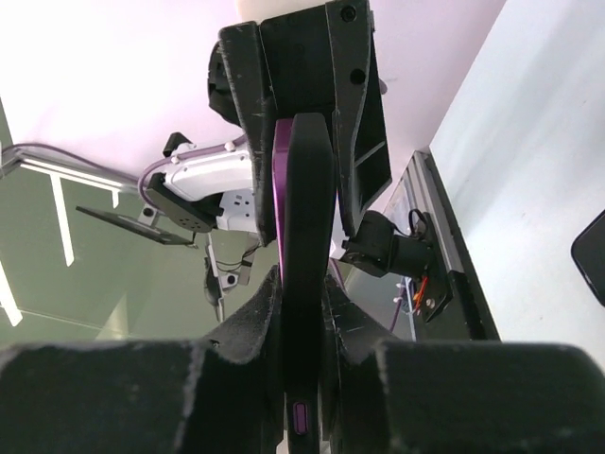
From the wrist camera view, how far is the phone @ 589,245 from the fingertips? Report lengths in cm. Round it. Don't use digits.
Answer: Twenty-eight centimetres.
